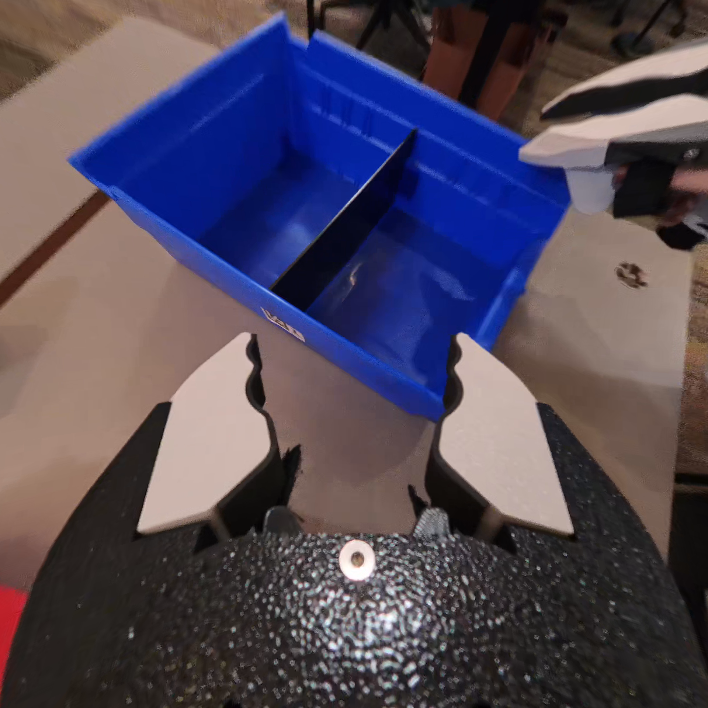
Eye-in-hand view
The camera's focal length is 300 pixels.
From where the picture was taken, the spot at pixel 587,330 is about 30 centimetres away.
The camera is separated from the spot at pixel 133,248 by 28 centimetres.
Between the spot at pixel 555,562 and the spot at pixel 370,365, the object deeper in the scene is the spot at pixel 370,365.
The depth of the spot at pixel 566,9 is 185 centimetres.
